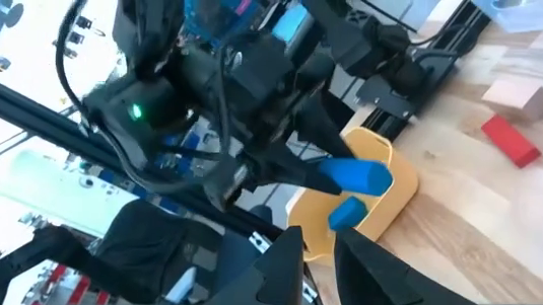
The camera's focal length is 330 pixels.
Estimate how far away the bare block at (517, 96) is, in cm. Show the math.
True size ≈ 4.2 cm
Opposite edges: (515, 117), (520, 80)
Size in the image = sqrt((520 - 515)^2 + (117 - 80)^2) = 37 px
Distance = focal length * true size / size in the image = 330 * 4.2 / 37 = 37.5 cm
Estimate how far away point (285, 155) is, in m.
0.30
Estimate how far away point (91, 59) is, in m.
3.61
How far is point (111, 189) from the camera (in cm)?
381.0
